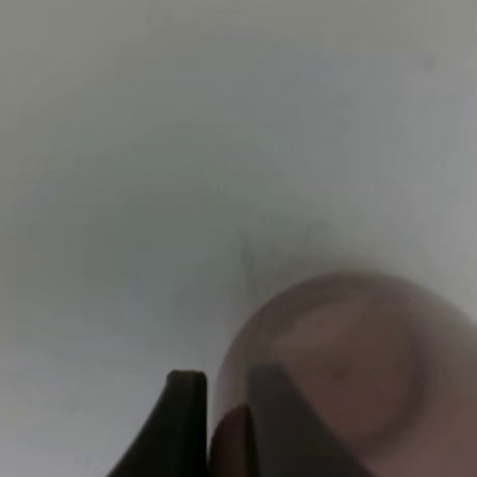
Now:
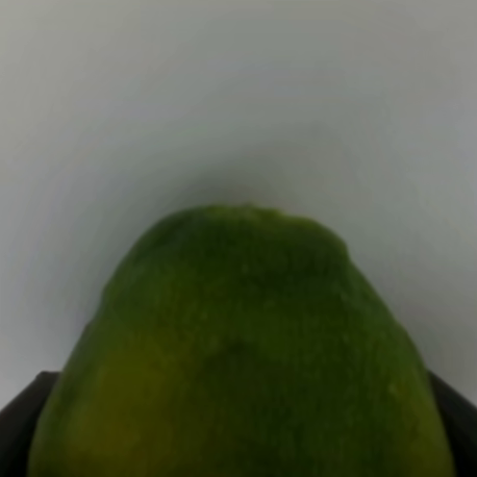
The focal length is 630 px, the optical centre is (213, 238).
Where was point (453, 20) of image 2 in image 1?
out of view
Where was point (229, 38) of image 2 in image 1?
out of view
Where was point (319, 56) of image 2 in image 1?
out of view
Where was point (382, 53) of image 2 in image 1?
out of view
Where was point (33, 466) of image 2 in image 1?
on the gripper
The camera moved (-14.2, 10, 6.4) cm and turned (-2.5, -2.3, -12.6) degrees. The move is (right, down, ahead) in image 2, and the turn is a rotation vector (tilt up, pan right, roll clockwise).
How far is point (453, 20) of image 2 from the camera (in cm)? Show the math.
Match in image 1: out of view, so can't triangulate
Estimated depth ≈ 10.5 cm
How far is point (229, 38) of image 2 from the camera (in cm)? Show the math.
Match in image 1: out of view, so can't triangulate
Estimated depth ≈ 10.9 cm
